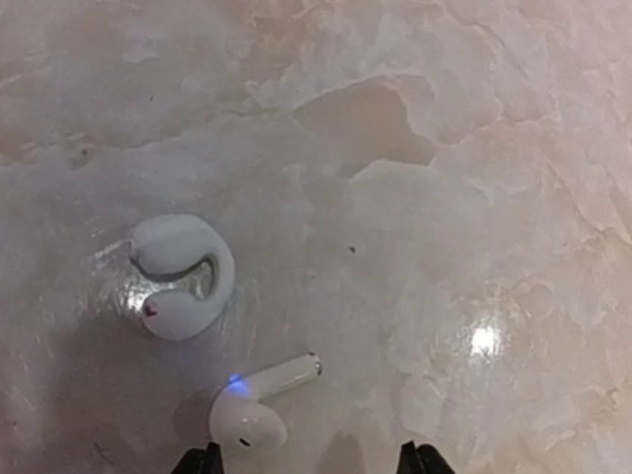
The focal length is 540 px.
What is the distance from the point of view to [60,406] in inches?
4.38

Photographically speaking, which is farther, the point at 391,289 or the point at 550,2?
the point at 550,2

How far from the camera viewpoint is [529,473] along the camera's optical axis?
145 millimetres

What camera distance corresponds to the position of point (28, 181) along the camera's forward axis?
0.119 meters

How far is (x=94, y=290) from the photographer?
0.392 ft

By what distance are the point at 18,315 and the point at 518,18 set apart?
0.193m

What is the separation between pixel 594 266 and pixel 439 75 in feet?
0.277

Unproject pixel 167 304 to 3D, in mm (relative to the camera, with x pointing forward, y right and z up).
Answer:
(116, -33, -15)

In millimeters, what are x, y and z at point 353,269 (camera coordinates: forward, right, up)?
(141, 10, -9)

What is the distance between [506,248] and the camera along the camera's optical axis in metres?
0.158

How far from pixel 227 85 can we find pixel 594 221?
0.133 m

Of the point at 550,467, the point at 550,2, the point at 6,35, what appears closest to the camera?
the point at 6,35

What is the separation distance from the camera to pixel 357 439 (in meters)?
0.131

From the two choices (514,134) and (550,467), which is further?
(514,134)

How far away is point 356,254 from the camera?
142mm

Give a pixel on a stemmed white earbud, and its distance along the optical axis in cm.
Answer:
[257, 404], 12.6 cm

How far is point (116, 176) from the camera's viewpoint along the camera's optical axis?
0.127m
